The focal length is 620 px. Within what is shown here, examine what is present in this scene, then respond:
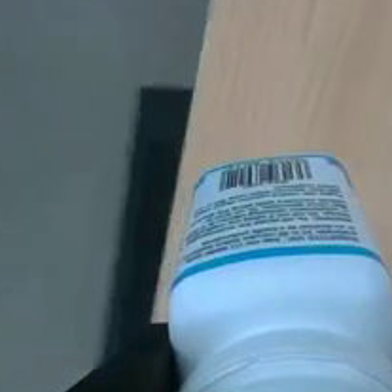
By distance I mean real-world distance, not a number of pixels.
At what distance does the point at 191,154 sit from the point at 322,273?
19.5 cm

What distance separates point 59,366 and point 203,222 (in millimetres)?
1392

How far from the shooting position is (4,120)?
5.218 ft

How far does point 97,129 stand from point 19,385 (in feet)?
2.104

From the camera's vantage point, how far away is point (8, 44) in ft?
5.284

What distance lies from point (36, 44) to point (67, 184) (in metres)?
0.371

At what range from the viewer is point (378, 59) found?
0.250 meters

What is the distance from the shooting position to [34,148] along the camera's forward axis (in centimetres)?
152.7

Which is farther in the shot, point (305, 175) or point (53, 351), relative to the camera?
point (53, 351)

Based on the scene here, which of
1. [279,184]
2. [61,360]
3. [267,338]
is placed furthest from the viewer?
[61,360]

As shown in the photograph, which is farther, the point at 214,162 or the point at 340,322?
the point at 214,162

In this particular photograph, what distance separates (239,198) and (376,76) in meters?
0.161

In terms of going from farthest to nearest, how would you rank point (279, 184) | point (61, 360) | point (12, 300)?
point (12, 300) > point (61, 360) > point (279, 184)

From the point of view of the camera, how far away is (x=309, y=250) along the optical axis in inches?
3.66

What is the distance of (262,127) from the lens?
0.268m

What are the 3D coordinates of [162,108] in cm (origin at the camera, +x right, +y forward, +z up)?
(-5.5, 103.2, 14.1)

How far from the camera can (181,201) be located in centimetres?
28.3

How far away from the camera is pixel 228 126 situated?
275 mm

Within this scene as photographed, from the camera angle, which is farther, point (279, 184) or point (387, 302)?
point (279, 184)

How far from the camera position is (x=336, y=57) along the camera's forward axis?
0.258 metres

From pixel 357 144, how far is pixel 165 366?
0.592 feet

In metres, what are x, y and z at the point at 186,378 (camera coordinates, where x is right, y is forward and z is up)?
(-0.001, 0.092, -0.028)

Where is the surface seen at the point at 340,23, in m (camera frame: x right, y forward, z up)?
(0.060, 0.259, 0.071)
